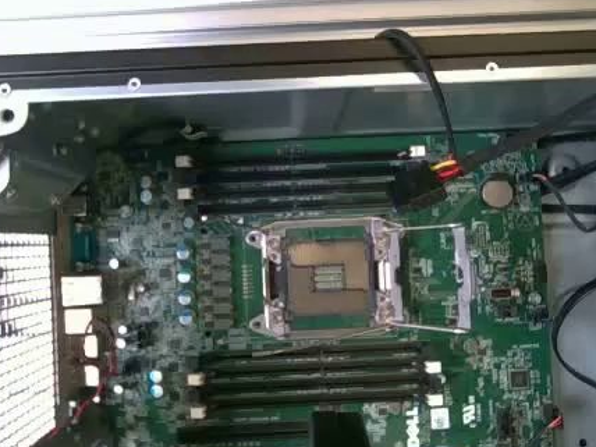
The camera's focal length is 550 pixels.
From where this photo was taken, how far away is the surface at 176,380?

35.5 cm

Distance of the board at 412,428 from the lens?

35.5 cm

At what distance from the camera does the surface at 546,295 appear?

35.8 cm

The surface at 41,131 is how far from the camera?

25.2 cm

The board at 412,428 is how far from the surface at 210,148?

22.5 cm

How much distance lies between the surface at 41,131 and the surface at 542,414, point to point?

34.1 cm

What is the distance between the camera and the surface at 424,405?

35.6 cm

